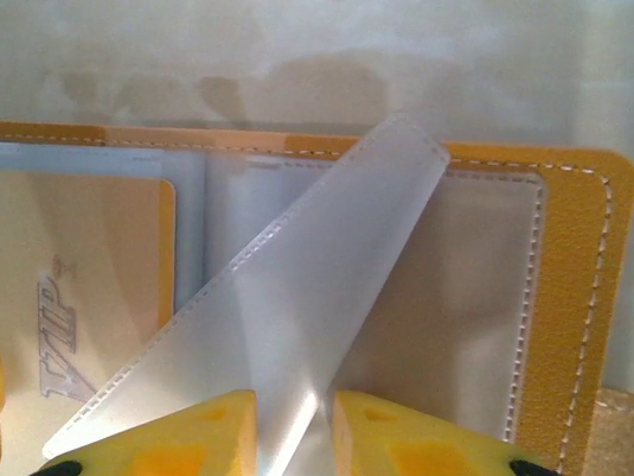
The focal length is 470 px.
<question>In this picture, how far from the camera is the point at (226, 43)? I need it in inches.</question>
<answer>3.7 in</answer>
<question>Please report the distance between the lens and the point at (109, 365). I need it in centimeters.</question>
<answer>10.6 cm</answer>
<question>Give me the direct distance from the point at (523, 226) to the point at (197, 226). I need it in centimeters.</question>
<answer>6.2 cm</answer>
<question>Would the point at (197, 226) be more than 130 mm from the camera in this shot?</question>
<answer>no</answer>
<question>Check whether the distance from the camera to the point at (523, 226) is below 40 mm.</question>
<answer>no</answer>
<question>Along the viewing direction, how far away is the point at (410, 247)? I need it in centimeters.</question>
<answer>8.7 cm</answer>
